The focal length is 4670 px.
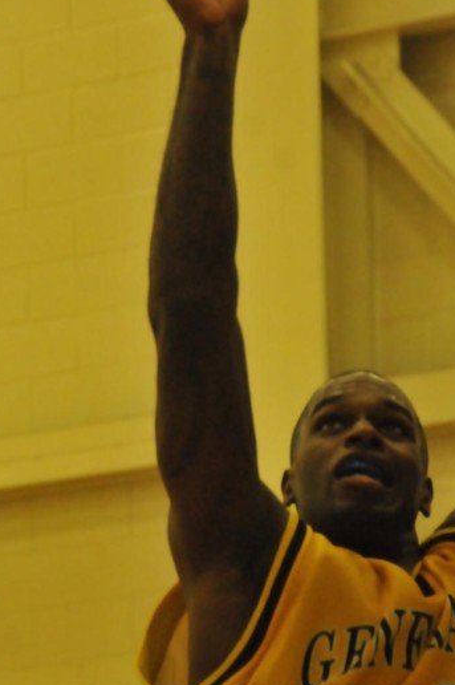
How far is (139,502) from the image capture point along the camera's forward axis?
54.7 feet

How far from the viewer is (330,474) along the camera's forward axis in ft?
23.1

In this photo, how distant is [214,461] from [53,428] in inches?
406

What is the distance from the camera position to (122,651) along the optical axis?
1632cm

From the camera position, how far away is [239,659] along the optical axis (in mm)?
6519

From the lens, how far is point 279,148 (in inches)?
659

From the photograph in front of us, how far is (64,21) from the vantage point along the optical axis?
17.5m

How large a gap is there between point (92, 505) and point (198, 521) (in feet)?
33.2

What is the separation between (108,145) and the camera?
56.3 ft

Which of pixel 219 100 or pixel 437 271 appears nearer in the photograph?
pixel 219 100

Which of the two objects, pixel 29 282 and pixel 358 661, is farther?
pixel 29 282

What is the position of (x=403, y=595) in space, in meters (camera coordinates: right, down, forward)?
(0.25, 0.36, 6.63)

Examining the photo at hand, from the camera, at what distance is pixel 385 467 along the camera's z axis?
7063mm

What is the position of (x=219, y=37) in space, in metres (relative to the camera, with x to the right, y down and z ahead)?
(-0.01, -0.44, 6.82)

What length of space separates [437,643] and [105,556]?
33.1 ft

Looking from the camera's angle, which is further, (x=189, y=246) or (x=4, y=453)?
(x=4, y=453)

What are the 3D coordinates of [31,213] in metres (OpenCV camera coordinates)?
(-0.72, -0.48, 17.26)

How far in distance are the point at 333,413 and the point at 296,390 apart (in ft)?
29.7

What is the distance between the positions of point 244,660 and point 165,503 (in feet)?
33.1

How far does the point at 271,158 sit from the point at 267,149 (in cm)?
4

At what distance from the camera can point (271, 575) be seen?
6578mm
